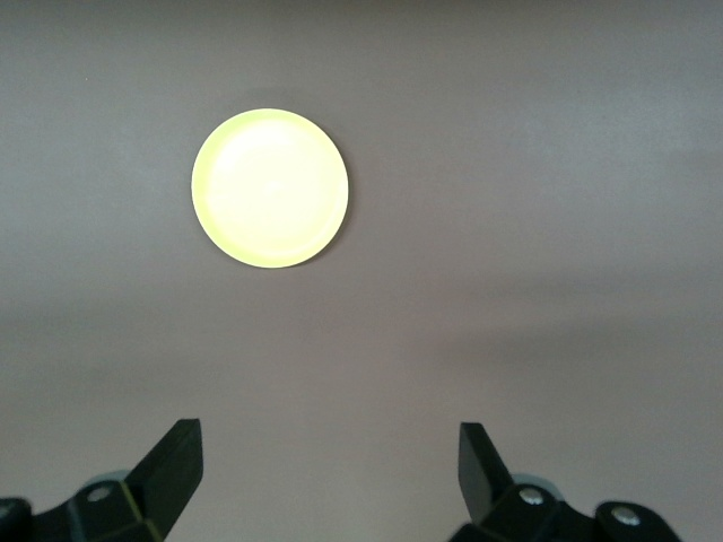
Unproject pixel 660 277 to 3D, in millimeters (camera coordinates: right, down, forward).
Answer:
(375, 6, 549)

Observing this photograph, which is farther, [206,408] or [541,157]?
[206,408]

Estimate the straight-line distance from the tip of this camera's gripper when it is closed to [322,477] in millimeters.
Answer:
480

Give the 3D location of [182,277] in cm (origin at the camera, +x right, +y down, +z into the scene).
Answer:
(-23.0, 0.6, 55.2)

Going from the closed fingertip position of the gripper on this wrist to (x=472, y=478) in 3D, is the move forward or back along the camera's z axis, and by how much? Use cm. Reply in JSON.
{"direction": "back", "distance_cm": 3.4}

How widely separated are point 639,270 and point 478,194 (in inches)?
8.99

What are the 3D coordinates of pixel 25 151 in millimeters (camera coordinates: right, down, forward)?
(-414, -148, 529)

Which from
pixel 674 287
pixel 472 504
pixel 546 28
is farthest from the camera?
pixel 674 287

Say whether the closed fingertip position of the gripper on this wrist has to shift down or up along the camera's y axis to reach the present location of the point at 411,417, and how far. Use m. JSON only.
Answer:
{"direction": "down", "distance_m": 0.131}

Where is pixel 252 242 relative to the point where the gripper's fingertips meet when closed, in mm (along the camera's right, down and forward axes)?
(-127, -97, 376)

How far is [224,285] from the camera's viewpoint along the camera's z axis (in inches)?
21.78

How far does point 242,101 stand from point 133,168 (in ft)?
0.518

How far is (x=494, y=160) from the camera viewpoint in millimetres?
529

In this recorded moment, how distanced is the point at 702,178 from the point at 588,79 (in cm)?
18.8

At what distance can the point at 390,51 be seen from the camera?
1.680 feet

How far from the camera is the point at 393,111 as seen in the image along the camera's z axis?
0.522 metres

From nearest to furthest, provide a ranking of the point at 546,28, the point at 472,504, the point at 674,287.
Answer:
1. the point at 472,504
2. the point at 546,28
3. the point at 674,287

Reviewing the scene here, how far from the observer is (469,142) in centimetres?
52.6

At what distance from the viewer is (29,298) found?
556 millimetres

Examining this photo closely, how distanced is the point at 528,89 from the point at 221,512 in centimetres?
67.8

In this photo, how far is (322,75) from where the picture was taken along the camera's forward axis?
516mm

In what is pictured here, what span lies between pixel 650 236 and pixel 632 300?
0.274 ft

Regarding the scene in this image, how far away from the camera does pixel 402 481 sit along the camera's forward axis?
59.0cm

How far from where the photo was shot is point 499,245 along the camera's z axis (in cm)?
54.4

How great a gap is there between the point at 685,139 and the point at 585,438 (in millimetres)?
399

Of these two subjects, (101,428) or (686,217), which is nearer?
(686,217)

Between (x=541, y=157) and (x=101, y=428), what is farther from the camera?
(x=101, y=428)
